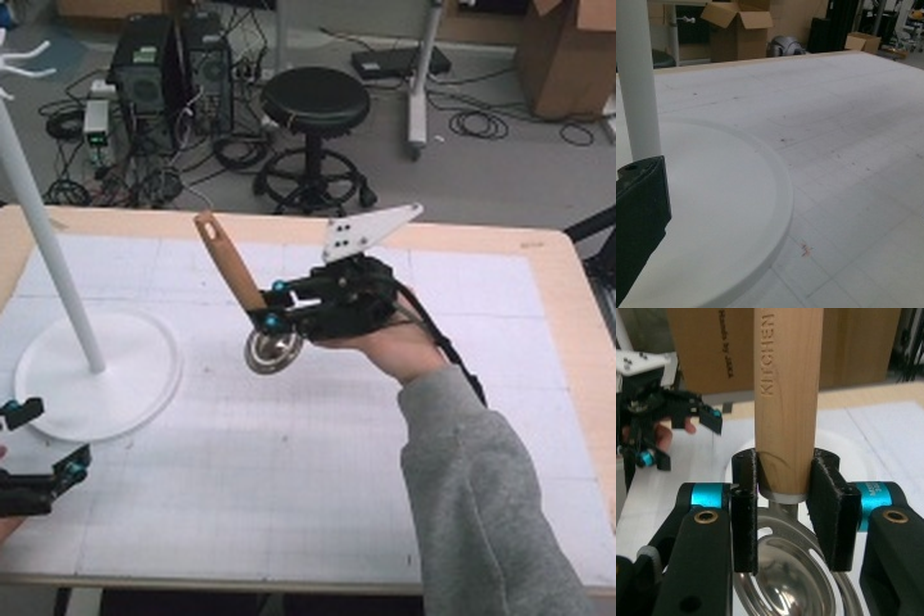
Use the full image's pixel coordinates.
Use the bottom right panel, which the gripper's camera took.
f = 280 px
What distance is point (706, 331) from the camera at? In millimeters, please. Somewhere near 1724 mm.
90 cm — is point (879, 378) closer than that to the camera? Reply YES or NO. NO
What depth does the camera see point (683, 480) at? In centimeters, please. Around 41.0 cm.
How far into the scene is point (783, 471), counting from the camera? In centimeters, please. Approximately 10.0 cm.
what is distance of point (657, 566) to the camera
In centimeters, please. The depth is 6.5 cm.
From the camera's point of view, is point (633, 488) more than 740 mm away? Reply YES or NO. NO
